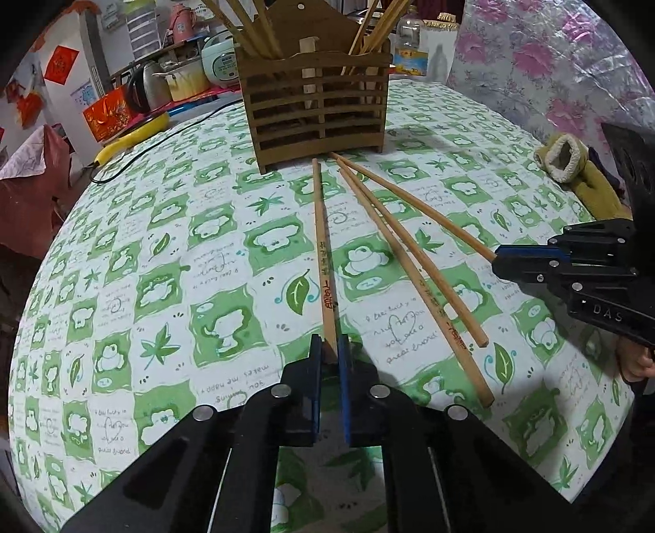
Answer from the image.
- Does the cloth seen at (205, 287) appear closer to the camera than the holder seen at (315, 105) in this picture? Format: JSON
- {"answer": true}
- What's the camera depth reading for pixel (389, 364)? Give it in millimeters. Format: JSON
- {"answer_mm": 120}
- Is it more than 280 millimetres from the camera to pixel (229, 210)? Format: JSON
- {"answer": false}
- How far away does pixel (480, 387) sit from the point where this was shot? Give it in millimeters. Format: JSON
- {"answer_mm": 106}
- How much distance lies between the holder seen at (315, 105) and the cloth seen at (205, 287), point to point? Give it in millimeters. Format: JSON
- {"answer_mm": 187}
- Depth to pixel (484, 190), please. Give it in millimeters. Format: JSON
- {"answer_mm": 210}
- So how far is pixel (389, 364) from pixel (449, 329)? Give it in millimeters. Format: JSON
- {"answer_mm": 40}
